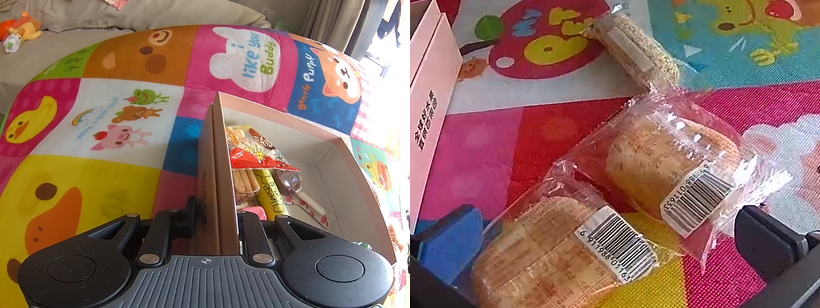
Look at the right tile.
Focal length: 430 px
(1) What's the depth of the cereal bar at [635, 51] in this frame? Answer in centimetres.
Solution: roughly 30.3 cm
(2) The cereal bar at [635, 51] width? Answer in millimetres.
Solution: roughly 30 mm
